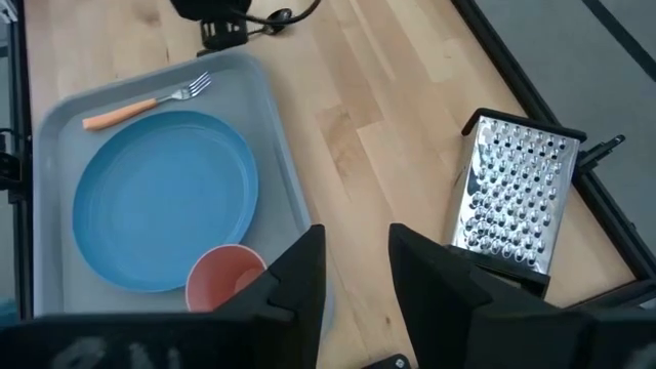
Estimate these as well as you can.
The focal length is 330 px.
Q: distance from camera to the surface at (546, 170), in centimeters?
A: Approximately 38.9 centimeters
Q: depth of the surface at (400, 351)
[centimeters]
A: Approximately 38.8 centimeters
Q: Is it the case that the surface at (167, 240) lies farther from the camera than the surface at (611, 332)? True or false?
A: True
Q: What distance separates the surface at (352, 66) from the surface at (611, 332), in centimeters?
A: Approximately 54.5 centimeters
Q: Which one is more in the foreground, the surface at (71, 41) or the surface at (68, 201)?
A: The surface at (68, 201)
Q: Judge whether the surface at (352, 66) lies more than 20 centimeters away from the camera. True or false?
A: True
